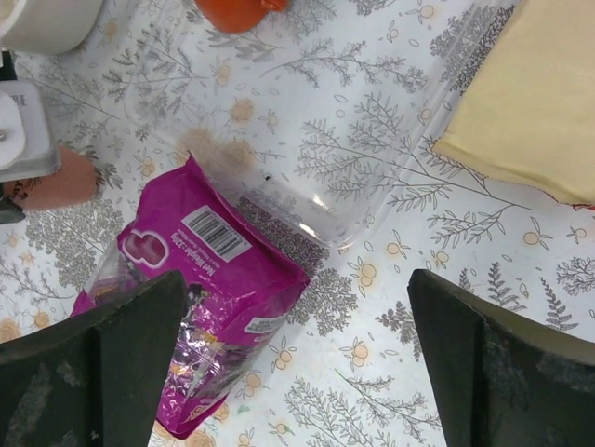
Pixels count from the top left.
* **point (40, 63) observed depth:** 418 millimeters.
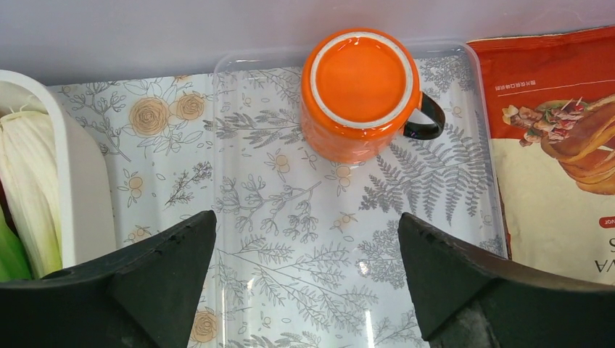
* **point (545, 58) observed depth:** 283 millimeters.
